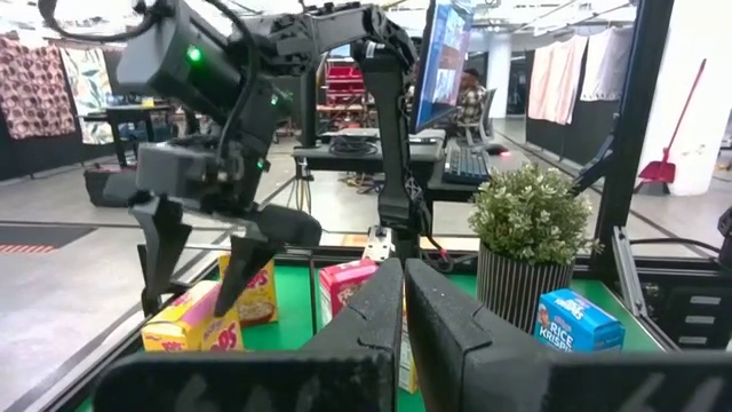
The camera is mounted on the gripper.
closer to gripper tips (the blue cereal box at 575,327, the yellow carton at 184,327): yellow carton
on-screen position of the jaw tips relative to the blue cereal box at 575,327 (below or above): above
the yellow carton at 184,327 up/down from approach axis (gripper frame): down 12.8 cm
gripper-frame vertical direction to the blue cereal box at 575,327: down
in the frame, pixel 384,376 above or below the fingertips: below
